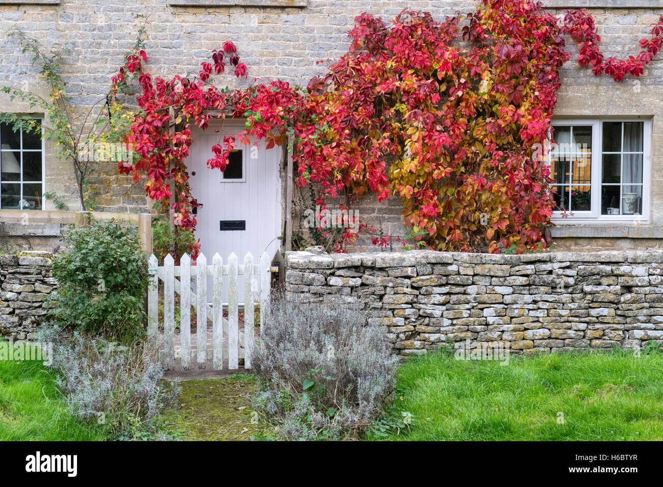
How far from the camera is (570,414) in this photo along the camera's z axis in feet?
12.9

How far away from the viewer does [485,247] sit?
7.55 metres

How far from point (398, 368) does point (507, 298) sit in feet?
4.33

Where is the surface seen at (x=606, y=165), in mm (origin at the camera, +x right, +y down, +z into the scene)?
(3792, -1078, 7719)

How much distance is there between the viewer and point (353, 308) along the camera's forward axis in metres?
4.96

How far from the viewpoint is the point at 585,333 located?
5270mm

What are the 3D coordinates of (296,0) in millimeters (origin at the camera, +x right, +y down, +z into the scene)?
(-455, -3169, 7281)

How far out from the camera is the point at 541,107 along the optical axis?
7.18m

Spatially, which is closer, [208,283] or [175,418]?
[175,418]

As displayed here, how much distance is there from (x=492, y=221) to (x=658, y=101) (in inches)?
110

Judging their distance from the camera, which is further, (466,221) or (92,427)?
(466,221)

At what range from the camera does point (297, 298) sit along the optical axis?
5.02 m

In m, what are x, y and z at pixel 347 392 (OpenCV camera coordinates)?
(0.11, 1.06, 3.98)

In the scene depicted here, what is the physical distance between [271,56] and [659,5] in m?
5.21

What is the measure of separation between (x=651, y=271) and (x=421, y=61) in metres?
3.67

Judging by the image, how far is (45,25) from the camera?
7195 mm

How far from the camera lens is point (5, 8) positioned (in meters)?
7.18

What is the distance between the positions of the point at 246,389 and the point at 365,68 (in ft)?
14.3

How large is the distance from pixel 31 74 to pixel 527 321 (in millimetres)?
6684

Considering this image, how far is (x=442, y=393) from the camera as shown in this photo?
4.23 meters

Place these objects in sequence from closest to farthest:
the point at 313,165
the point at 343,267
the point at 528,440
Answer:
the point at 528,440, the point at 343,267, the point at 313,165

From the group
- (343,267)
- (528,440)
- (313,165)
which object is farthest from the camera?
(313,165)

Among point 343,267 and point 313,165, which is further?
point 313,165
